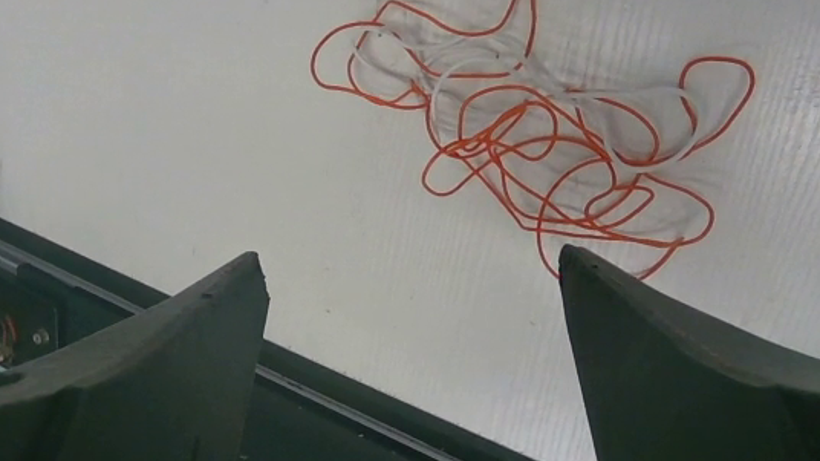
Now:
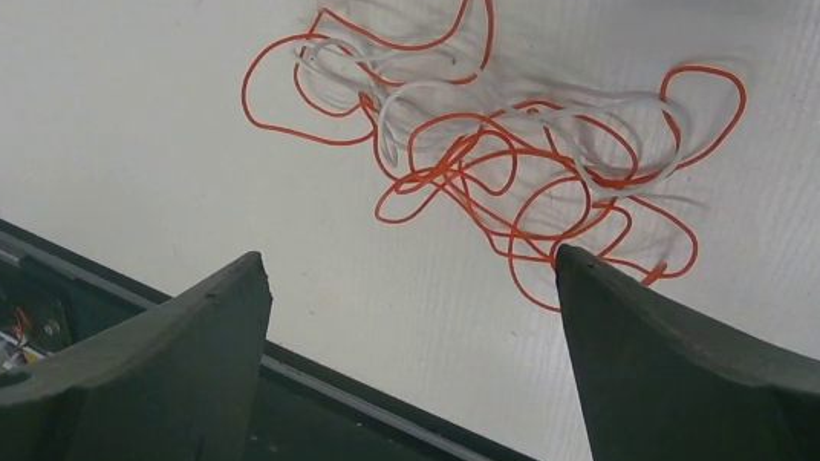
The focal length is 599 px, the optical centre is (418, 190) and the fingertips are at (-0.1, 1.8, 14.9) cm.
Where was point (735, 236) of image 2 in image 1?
[744, 211]
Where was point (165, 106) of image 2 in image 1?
[216, 95]
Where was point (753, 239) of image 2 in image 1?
[760, 214]
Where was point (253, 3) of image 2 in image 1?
[317, 3]
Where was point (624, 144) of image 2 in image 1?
[648, 126]
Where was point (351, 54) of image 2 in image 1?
[406, 45]
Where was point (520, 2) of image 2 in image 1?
[561, 5]
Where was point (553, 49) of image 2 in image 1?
[587, 46]
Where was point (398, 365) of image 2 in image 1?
[411, 365]
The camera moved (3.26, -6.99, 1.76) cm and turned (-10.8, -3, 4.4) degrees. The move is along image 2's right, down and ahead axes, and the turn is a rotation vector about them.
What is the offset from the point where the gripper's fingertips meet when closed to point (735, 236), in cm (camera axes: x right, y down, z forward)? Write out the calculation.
In image 1: (744, 211)
Lens distortion: small
Corrected for the turn = (744, 211) rotated by (10.8, 3, -4.4) degrees = (788, 69)
Disparity in y = 69 - 236 = -167 px
Pixels from centre = 69 - 190 = -121 px
Depth = (focal length * move down - pixels from centre * move ahead) / disparity = (599 * (-6.99) - (-121) * 1.76) / (-167) = (-4187.01 - (-212.96)) / (-167) = -3974.05 / (-167) = 23.8 cm
Right of the camera = (x - centre x) * depth / focal length = (735 - 418) * 23.8 / 599 = 12.6 cm
Down from the camera = (y - centre y) * depth / focal length = (236 - 190) * 23.8 / 599 = 1.8 cm
From the fingertips = (right, down, depth) - fingertips = (12.6, 1.8, 23.8) - (-0.1, 1.8, 14.9) = (12.7, 0.0, 8.9) cm
Between the fingers? no
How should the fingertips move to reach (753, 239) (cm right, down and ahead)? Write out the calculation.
In image 1: (760, 214)
Lens distortion: small
Corrected for the turn = (760, 214) rotated by (10.8, 3, -4.4) degrees = (805, 70)
Disparity in y = 70 - 239 = -169 px
Pixels from centre = 70 - 190 = -120 px
Depth = (focal length * move down - pixels from centre * move ahead) / disparity = (599 * (-6.99) - (-120) * 1.76) / (-169) = (-4187.01 - (-211.2)) / (-169) = -3975.81 / (-169) = 23.5 cm
Right of the camera ≈ 13.3 cm
Down from the camera ≈ 2.0 cm
From the fingertips = (right, down, depth) - fingertips = (13.3, 2.0, 23.5) - (-0.1, 1.8, 14.9) = (13.4, 0.2, 8.6) cm
Between the fingers? no
